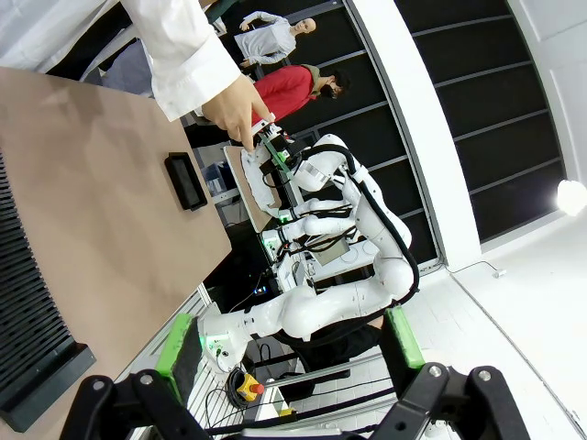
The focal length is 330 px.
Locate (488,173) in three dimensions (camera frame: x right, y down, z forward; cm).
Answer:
(313.8, -82.4, 468.4)

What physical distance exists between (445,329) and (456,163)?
7.885 feet

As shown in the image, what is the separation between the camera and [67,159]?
526mm

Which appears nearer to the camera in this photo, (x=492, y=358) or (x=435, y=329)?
(x=492, y=358)

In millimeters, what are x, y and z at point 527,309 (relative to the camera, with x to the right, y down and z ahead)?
(2803, 1011, 3195)

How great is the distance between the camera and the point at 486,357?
2.93m

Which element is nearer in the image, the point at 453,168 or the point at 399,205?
the point at 453,168

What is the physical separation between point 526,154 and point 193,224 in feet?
18.33

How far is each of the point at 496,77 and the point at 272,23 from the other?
3.77 metres

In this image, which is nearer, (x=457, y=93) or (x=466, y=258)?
(x=457, y=93)

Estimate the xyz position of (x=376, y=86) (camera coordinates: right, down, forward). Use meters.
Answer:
(1.240, -2.067, 4.577)

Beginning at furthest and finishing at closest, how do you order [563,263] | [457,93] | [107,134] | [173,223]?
[457,93], [563,263], [173,223], [107,134]

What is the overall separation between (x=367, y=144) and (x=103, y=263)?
186.70 inches

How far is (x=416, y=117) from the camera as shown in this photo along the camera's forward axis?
435.6 cm

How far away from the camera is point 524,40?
394.4 cm

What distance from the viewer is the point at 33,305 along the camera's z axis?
34.4cm

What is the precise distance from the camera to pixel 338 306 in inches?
37.94

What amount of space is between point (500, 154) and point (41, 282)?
5.72 meters

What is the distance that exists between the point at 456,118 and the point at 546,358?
11.913 ft

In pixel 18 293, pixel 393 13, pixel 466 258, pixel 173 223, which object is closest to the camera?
pixel 18 293

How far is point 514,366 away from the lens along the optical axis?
2.58 metres

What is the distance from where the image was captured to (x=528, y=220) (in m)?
4.80

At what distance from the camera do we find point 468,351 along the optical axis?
3.17 metres
